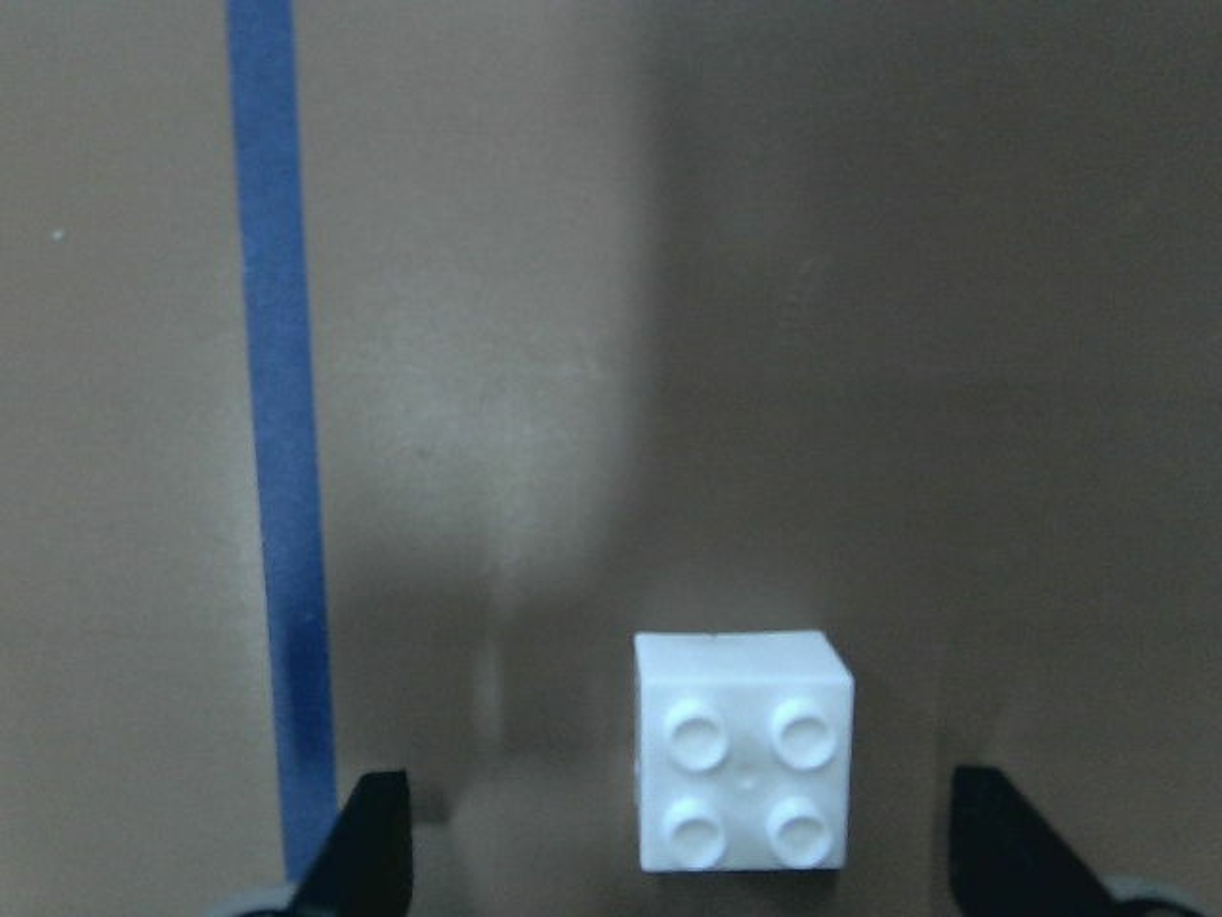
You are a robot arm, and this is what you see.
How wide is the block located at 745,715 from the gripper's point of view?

3.3 cm

